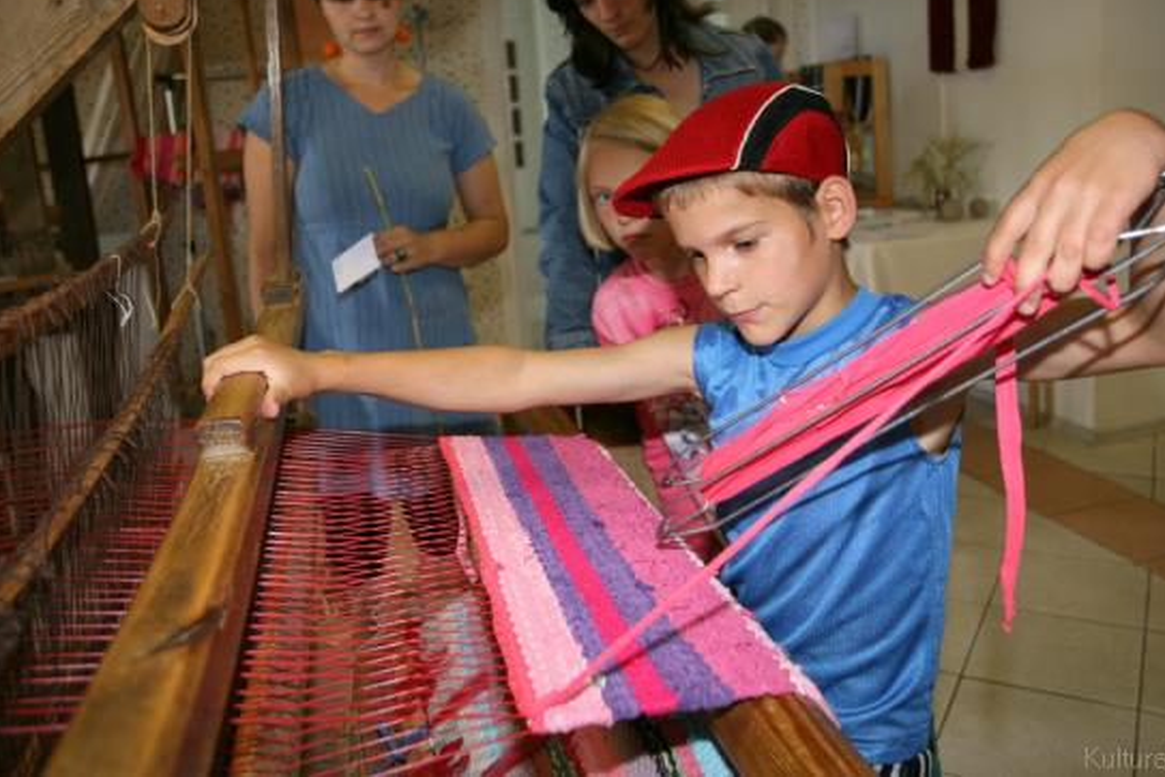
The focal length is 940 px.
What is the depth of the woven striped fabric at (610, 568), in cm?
92.5
